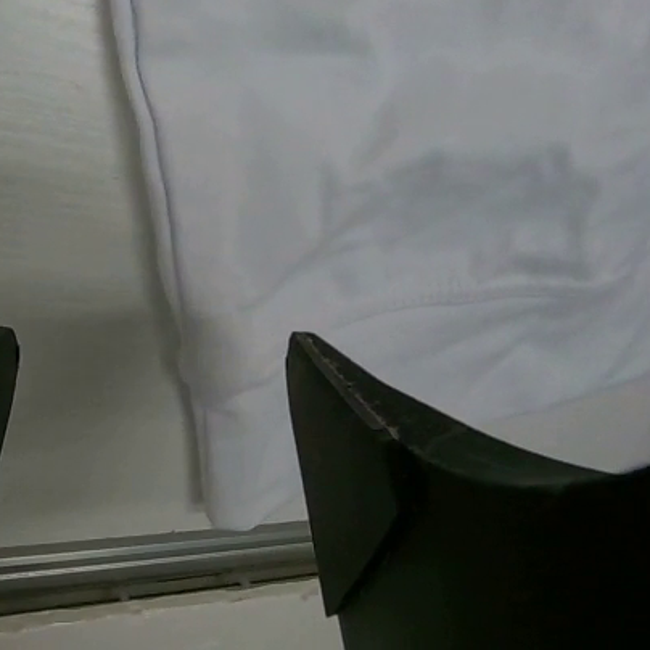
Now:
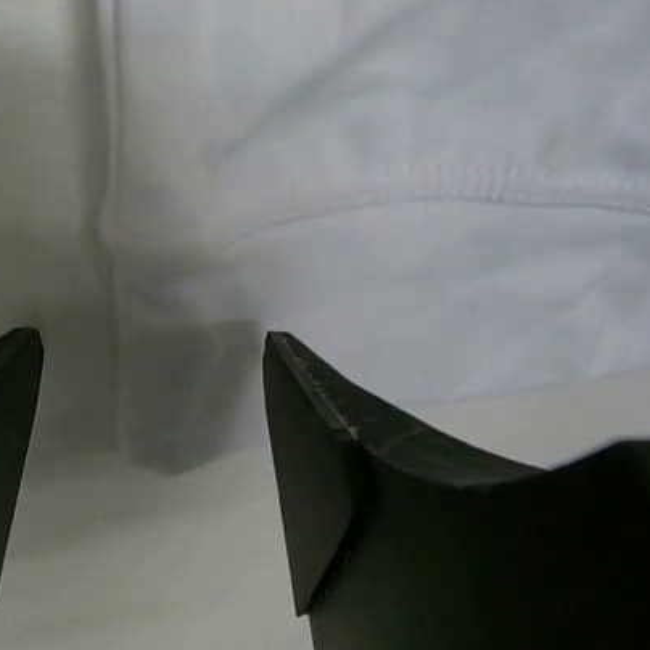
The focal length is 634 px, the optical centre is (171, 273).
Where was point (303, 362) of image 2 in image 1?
on the gripper
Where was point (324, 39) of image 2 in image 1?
out of view
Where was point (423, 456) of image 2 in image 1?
on the gripper
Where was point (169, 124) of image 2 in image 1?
out of view
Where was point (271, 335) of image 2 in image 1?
on the gripper
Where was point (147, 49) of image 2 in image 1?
out of view
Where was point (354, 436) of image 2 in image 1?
on the gripper
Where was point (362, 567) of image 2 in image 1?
on the gripper
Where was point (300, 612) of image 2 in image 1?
on the gripper
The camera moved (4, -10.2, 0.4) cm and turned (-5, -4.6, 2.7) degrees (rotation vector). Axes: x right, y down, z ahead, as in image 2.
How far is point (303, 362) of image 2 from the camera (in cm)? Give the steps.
Match in image 1: it moves with the camera, so can't triangulate
Depth ≈ 11.8 cm
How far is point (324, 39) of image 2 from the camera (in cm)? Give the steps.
Match in image 1: out of view, so can't triangulate
Depth ≈ 13.8 cm
